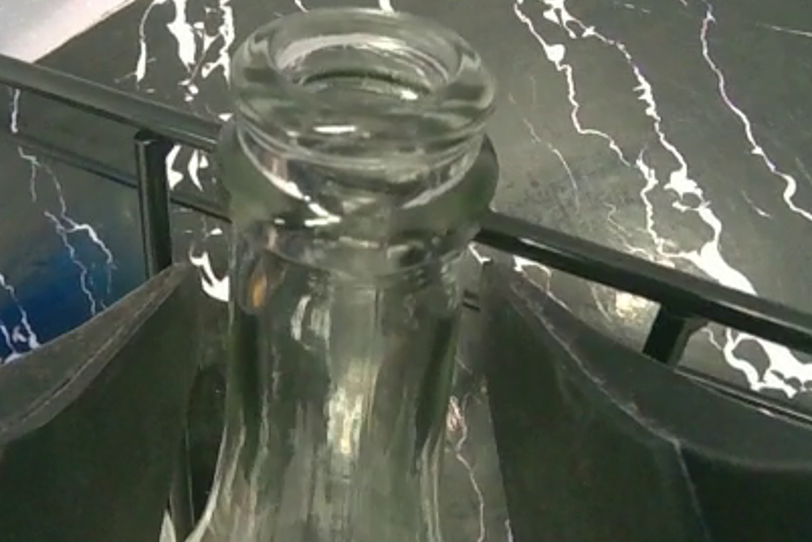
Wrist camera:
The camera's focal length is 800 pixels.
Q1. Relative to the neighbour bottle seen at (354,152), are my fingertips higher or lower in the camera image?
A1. Lower.

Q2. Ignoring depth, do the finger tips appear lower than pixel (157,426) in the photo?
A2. Nope.

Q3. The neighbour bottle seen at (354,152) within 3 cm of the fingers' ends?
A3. Nope.

